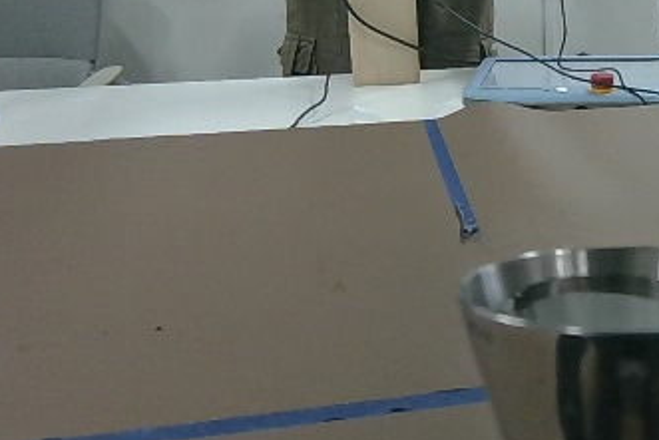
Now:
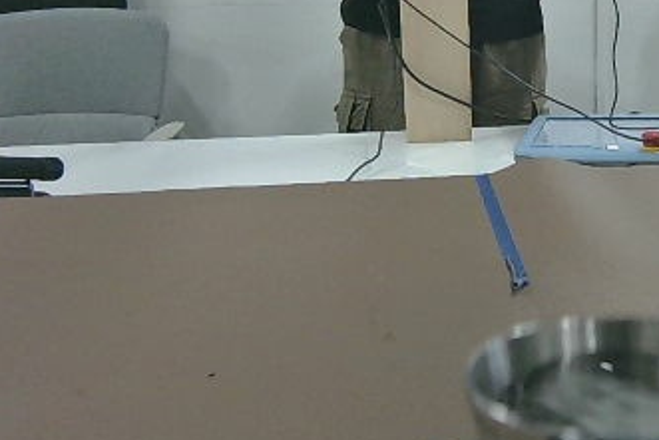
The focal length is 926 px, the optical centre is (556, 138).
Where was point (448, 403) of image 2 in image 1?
[400, 351]
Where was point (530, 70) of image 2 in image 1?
[477, 11]
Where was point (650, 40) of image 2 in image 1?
out of view
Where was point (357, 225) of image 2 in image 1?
[304, 174]
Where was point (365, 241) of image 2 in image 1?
[312, 190]
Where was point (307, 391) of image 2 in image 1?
[257, 342]
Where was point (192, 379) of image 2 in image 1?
[138, 333]
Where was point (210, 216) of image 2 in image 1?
[151, 166]
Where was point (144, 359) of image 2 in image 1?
[88, 314]
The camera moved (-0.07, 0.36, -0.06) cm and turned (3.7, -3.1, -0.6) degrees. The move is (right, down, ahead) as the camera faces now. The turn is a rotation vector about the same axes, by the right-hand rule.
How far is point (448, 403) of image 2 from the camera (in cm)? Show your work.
In image 1: (400, 351)
Lens distortion: small
With the camera's turn undone = (400, 351) rotated by (-3.7, 3.1, 0.6) degrees = (446, 412)
Shift in y = 412 - 403 = 9 px, too small to triangulate
Estimated depth ≈ 37.3 cm
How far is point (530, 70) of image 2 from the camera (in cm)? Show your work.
In image 1: (477, 11)
Lens distortion: small
With the camera's turn undone = (477, 11) rotated by (-3.7, 3.1, 0.6) degrees = (529, 71)
Shift in x = 529 - 530 = -1 px, too small to triangulate
Estimated depth ≈ 174.4 cm
